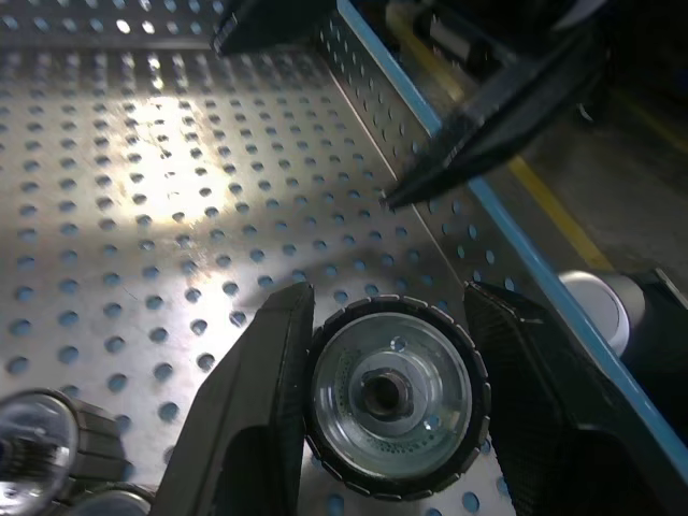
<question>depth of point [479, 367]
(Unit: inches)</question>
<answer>3.3 in</answer>
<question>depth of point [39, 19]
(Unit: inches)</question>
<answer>9.8 in</answer>
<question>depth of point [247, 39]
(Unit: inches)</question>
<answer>5.3 in</answer>
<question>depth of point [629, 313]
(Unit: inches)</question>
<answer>11.6 in</answer>
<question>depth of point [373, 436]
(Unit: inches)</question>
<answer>3.3 in</answer>
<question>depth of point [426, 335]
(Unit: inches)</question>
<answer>3.5 in</answer>
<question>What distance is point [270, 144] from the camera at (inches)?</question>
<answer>9.4 in</answer>
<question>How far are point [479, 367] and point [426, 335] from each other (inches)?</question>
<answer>0.5 in</answer>
